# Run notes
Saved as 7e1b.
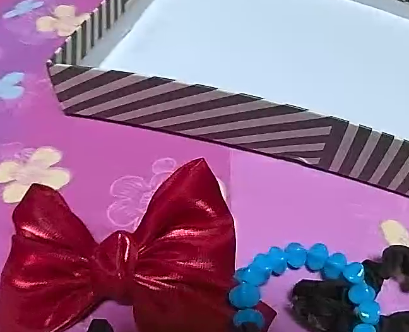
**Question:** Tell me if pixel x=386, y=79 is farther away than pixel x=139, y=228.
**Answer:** Yes

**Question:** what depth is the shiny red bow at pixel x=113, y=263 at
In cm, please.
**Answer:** About 13.6 centimeters

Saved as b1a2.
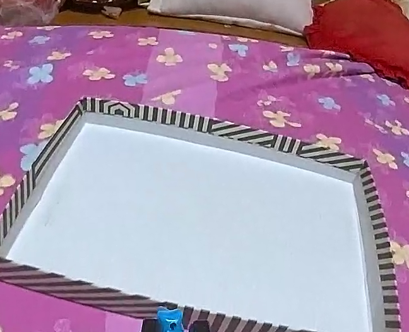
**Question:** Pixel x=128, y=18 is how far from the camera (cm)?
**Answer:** About 84.2 centimeters

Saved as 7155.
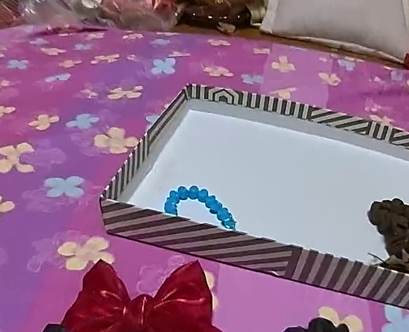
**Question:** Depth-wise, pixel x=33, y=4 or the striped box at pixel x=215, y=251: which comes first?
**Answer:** The striped box at pixel x=215, y=251

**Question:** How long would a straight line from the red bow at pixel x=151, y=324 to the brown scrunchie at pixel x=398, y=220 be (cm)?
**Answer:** About 22.5 centimeters

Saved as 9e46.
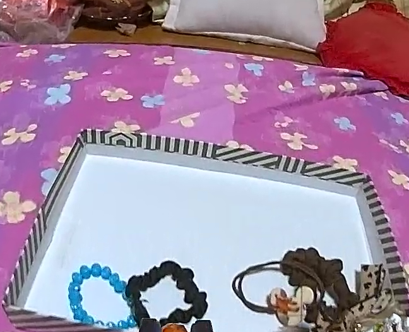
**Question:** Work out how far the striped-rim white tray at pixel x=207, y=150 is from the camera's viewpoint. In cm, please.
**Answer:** About 42.1 centimeters

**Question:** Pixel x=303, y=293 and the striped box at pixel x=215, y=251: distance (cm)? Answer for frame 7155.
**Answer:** About 7.2 centimeters

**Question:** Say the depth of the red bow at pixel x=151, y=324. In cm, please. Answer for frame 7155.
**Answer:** About 22.0 centimeters

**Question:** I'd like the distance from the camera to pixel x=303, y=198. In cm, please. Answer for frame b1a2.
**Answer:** About 40.2 centimeters

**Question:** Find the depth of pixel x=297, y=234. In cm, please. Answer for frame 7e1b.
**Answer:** About 17.0 centimeters

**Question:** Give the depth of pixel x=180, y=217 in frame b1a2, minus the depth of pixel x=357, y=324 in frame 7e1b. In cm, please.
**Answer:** 22.6 centimeters

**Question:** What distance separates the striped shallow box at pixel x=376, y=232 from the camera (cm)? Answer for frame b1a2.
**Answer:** About 34.9 centimeters

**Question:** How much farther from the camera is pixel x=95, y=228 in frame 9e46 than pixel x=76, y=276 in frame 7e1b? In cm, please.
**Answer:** 21.2 centimeters

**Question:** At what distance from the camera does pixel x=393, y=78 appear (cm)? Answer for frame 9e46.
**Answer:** About 76.4 centimeters

